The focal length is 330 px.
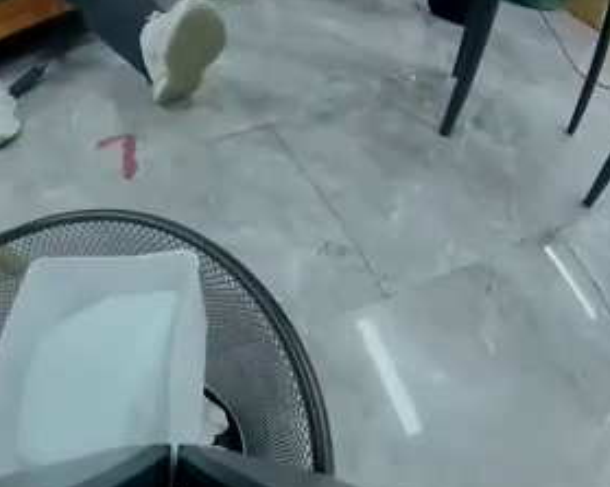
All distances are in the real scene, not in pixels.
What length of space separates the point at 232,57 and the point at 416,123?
47.7 cm

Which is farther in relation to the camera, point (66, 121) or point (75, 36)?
point (75, 36)

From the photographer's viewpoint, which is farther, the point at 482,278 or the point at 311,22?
the point at 311,22

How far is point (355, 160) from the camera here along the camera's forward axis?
59.5 cm

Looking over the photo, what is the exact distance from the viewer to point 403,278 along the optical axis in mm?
467

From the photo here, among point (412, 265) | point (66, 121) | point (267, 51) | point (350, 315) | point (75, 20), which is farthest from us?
point (75, 20)

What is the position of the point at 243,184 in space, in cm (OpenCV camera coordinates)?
(-9.5, -9.6, 52.9)

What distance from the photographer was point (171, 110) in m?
0.644

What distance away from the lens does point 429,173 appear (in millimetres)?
603

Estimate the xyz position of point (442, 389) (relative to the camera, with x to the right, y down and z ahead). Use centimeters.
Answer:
(17.3, 16.6, 38.6)

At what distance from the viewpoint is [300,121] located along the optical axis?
649 millimetres

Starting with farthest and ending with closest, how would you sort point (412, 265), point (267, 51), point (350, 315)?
1. point (267, 51)
2. point (412, 265)
3. point (350, 315)

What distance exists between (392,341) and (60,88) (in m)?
0.987

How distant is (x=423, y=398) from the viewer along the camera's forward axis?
14.78 inches

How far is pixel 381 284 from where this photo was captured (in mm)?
455

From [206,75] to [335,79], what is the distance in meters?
0.301

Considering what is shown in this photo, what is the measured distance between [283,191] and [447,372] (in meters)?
0.341

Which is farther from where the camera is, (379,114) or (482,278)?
(379,114)

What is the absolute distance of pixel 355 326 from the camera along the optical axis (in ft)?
1.357

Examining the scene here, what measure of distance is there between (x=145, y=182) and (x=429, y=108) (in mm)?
618

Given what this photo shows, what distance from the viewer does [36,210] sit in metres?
0.450

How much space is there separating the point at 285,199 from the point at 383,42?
72.6 centimetres

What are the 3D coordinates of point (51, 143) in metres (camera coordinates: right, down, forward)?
(-0.526, -0.244, 0.562)
